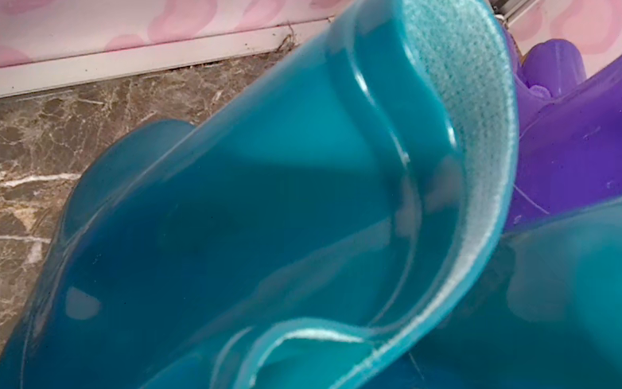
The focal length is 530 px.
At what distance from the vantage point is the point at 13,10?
0.335 meters

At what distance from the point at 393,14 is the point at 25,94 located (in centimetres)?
31.1

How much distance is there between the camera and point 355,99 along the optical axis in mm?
133

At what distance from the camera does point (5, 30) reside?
1.136 ft

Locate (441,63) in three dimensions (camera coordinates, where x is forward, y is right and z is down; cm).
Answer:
(13.4, 2.8, -2.7)

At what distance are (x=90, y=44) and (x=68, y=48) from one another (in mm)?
18

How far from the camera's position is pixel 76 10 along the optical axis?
36.5 cm

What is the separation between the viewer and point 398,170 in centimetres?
13.5

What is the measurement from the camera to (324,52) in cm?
13.3

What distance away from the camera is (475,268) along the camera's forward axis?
0.377ft

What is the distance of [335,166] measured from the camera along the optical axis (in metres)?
0.136

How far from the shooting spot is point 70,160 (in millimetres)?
349

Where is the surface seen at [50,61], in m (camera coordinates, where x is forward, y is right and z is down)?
(0.391, -0.199, -0.094)

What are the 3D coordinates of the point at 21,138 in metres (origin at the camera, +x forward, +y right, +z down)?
(0.337, -0.195, -0.035)

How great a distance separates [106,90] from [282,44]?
0.174m
